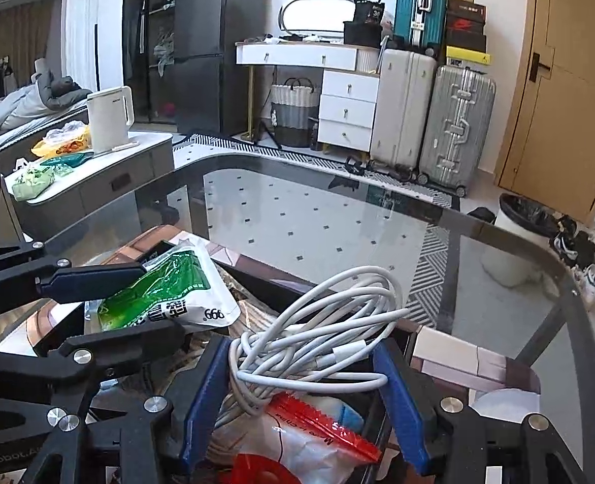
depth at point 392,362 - 10 cm.
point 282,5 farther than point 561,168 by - 30 cm.
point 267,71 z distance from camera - 220 cm.
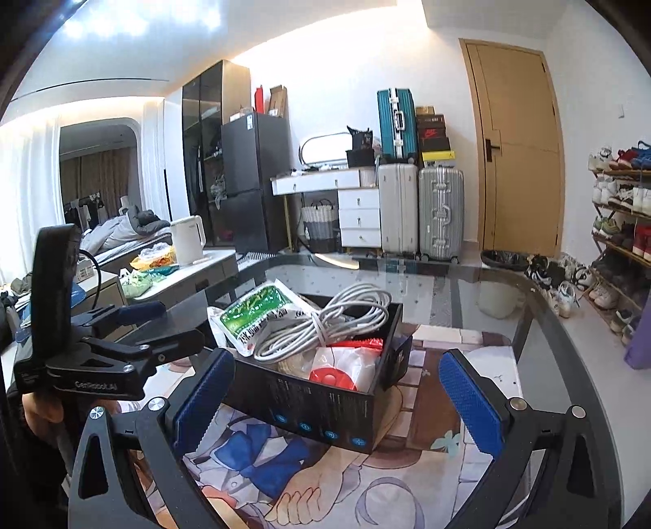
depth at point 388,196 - 181 cm.
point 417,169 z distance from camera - 169 cm.
